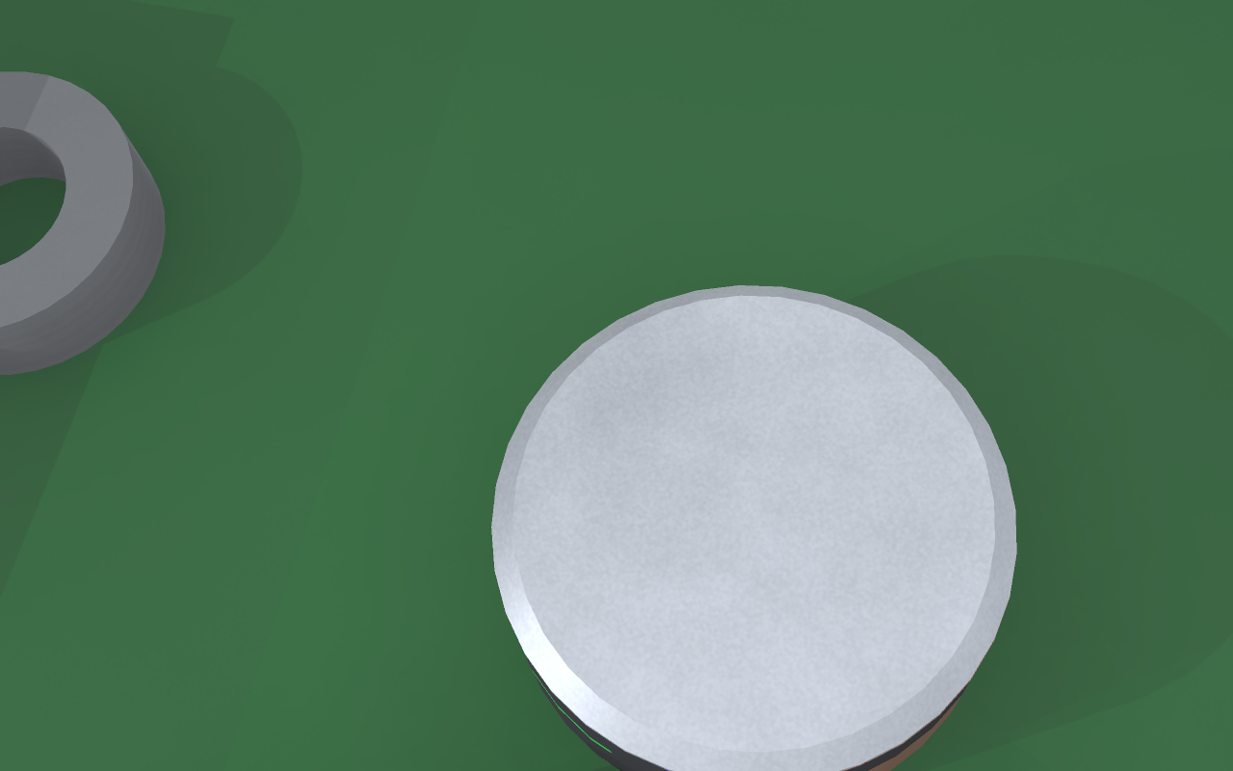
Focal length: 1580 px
**is the can @ (x=753, y=537) further away than 0.13 m from cam
Write 1 for yes and 0 for no.**
1

**Quick one: depth of the spot at (x=897, y=312) (m)? Number only.**
0.304

**Tell me the distance from the camera to the spot at (x=172, y=492). In m, please. Number only.**
0.299

**Roughly how far is the can @ (x=753, y=537) from the spot at (x=90, y=762) in the actual scene (m)? Number only.**
0.126

**I'm wondering how far the spot at (x=858, y=300) is from the spot at (x=955, y=686). In m, please. Number only.**
0.089

**distance camera the spot at (x=190, y=3)
In m, please. Number only.**
0.345

**In this photo, does the spot at (x=524, y=479) lie less than 0.4 m from the point the shot was taken from? Write 1 for yes and 0 for no.**
1

**Of the spot at (x=90, y=762) and the spot at (x=955, y=686), is the latter farther from the camera? Write 1 for yes and 0 for no.**
0

